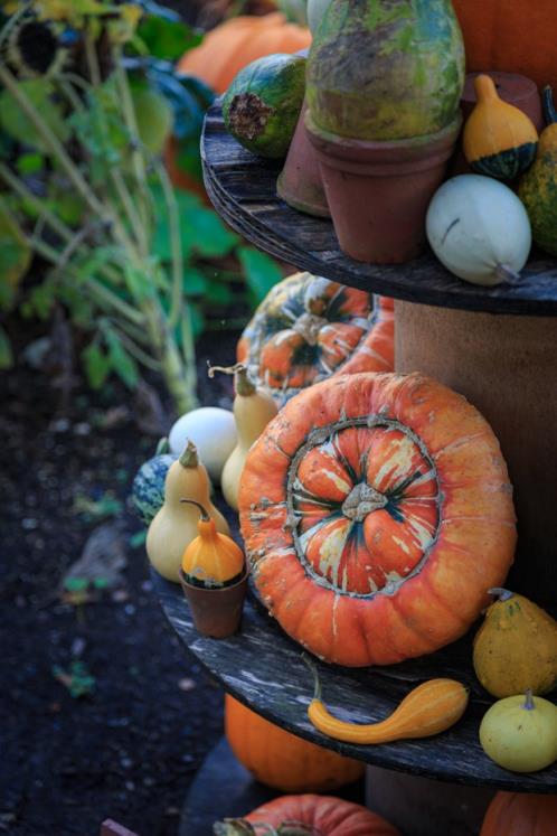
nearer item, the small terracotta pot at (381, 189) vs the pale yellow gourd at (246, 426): the small terracotta pot
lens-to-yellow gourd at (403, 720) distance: 1.8 m
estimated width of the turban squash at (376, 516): 0.3 m
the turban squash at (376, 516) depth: 1.8 m
